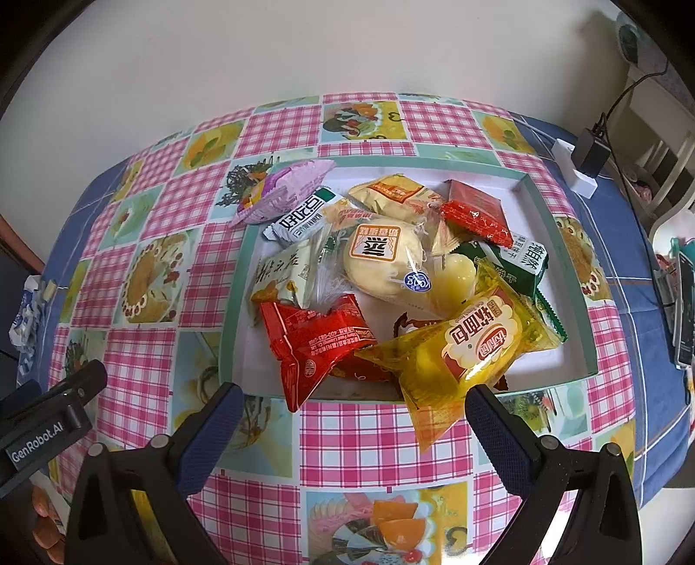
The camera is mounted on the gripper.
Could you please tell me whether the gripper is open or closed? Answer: The gripper is open, with its two jaws spread apart.
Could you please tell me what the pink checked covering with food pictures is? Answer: A tablecloth
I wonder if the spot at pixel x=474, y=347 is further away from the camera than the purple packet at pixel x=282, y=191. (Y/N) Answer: N
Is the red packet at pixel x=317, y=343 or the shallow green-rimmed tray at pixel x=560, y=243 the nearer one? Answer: the red packet
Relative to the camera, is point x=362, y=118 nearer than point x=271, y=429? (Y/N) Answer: N
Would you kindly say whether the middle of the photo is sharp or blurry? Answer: Fairly sharp
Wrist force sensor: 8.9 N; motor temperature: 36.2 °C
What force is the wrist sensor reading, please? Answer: 8.9 N
